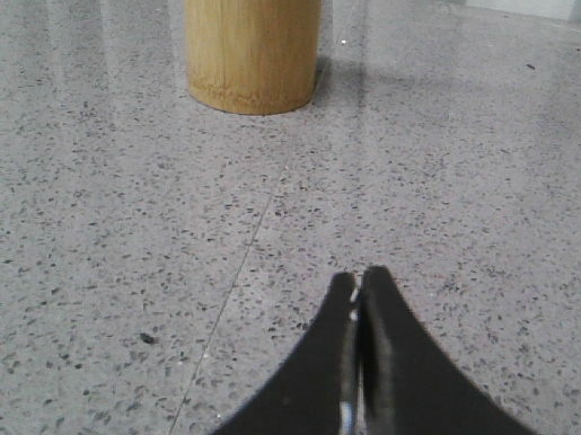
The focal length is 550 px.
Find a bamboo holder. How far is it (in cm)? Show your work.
Location: (254, 5)
Edge pixels: (184, 9), (322, 9)
Size in pixels = 322 − 184 = 138 px
Physical size ≈ 7.7 cm
Distance = focal length × physical size / size in pixels = 550 × 7.7 / 138 = 30.7 cm
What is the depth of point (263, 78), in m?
0.318
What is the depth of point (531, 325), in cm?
20.9
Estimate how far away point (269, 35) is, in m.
0.306
